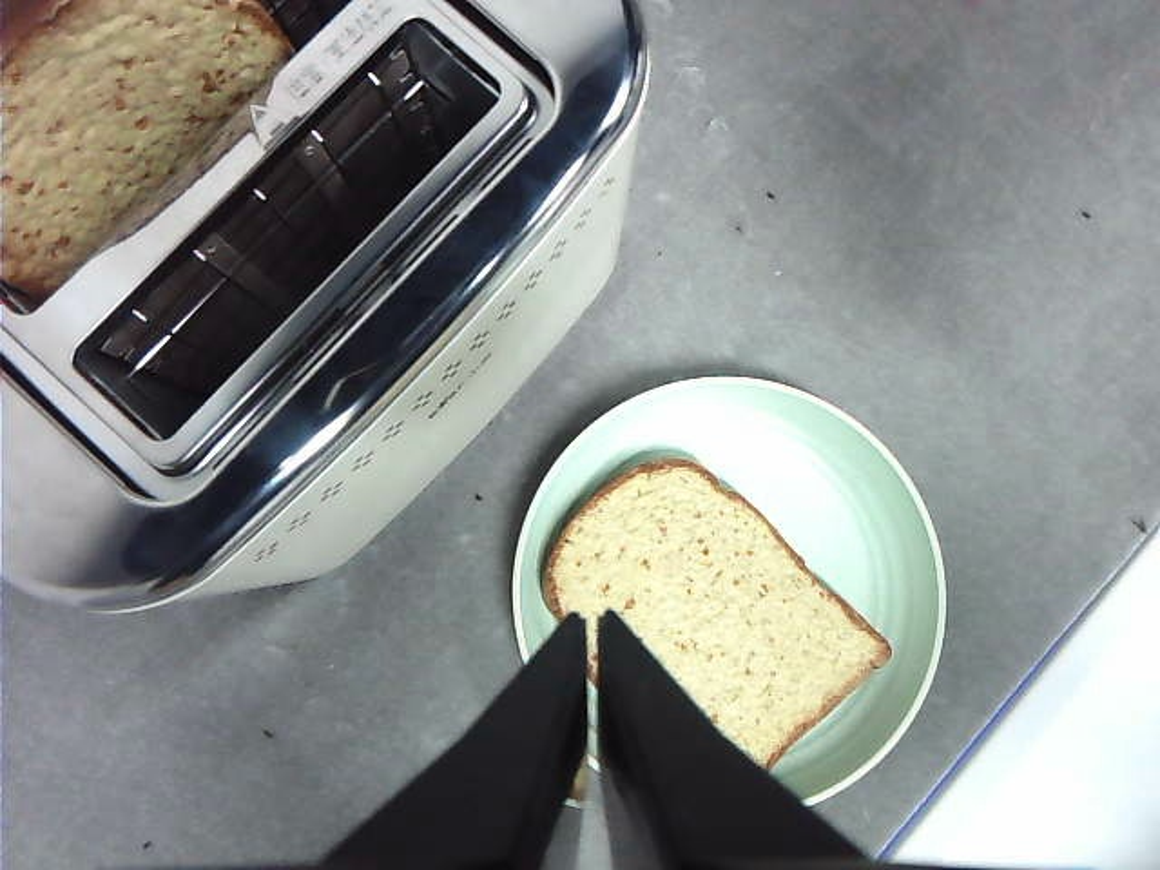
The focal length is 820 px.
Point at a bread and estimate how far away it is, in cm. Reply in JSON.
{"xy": [666, 548], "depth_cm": 38.0}
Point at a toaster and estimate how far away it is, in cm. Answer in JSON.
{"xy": [256, 376], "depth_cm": 22.8}
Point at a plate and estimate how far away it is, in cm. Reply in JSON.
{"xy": [794, 454], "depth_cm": 41.1}
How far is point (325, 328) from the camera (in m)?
0.231
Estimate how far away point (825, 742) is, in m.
0.387
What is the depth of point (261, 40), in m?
0.248
